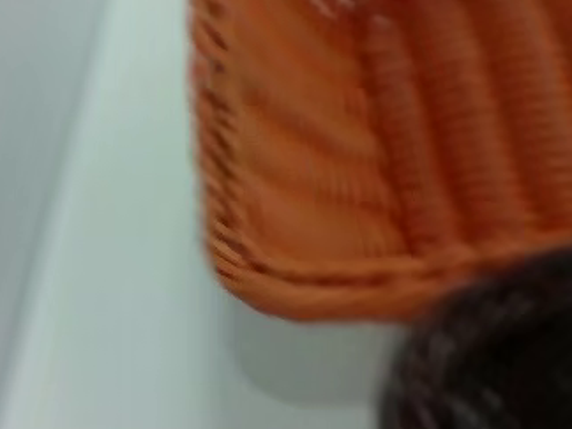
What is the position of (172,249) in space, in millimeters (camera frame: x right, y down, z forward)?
(-54, 17, 512)

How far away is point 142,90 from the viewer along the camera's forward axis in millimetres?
571

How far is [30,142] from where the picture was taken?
1.863ft

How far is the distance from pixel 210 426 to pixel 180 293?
0.068m

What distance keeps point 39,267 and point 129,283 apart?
0.189ft

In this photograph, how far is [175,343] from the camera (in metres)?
0.484

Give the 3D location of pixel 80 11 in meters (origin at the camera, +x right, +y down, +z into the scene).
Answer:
(-0.118, -0.118, 0.611)

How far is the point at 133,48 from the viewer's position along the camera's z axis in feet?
1.938

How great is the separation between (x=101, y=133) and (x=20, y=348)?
0.123 metres

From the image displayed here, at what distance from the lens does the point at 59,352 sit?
1.667 feet

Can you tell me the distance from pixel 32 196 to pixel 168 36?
4.60 inches

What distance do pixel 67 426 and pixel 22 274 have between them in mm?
91

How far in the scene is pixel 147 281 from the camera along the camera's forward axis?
50.7cm

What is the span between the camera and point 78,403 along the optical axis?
0.489 meters

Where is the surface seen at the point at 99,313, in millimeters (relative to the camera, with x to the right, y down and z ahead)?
(-89, 48, 509)

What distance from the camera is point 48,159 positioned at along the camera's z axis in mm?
567

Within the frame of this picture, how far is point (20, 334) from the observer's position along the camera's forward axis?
0.522 meters

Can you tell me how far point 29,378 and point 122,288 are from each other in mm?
62
